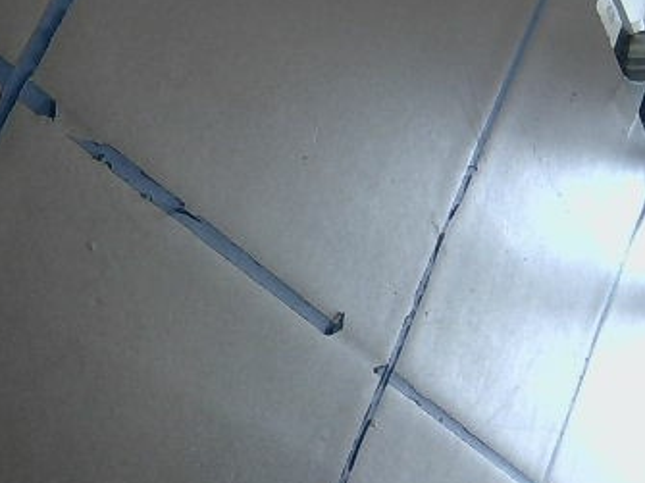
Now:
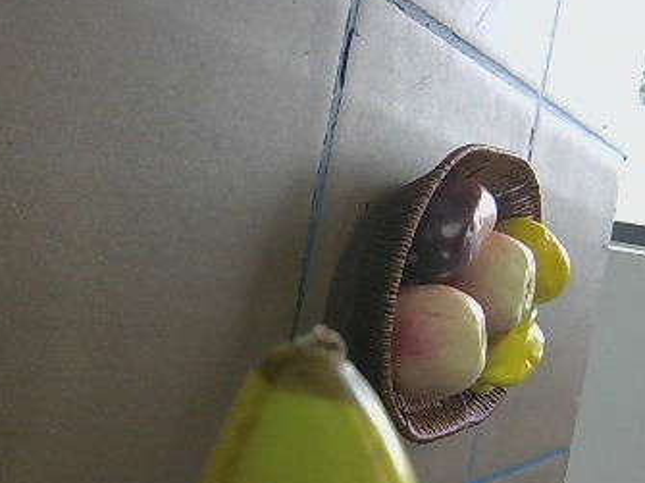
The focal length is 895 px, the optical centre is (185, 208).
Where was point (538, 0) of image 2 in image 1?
[551, 403]
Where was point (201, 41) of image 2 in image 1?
[233, 424]
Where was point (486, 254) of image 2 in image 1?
out of view
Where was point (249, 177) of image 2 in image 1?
out of view
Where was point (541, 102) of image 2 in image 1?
out of view
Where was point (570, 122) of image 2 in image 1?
out of view
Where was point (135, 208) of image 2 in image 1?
out of view
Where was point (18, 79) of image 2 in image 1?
[72, 448]
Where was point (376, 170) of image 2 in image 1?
out of view
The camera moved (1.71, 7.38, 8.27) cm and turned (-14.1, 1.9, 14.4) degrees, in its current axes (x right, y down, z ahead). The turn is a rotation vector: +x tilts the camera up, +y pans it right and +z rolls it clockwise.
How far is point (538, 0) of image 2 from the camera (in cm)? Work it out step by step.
In image 1: (551, 403)
Lens distortion: small
Without the rotation = (551, 403) rotated by (14.1, -1.9, -14.4) degrees = (522, 90)
Shift in y = 90 − 0 = 90 px
Pixels from centre = 90 − 208 = -118 px
Depth = (focal length × move down − pixels from centre × move ahead) ÷ shift = (895 × 7.38 − (-118) × 8.27) ÷ 90 = (6605.1 − (-975.86)) ÷ 90 = 7580.96 ÷ 90 = 84.2 cm
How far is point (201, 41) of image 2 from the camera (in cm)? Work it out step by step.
In image 1: (233, 424)
Lens distortion: small
Without the rotation = (233, 424) rotated by (14.1, -1.9, -14.4) degrees = (226, 187)
Shift in y = 187 − 41 = 146 px
Pixels from centre = 187 − 208 = -21 px
Depth = (focal length × move down − pixels from centre × move ahead) ÷ shift = (895 × 7.38 − (-21) × 8.27) ÷ 146 = (6605.1 − (-173.67)) ÷ 146 = 6778.77 ÷ 146 = 46.4 cm
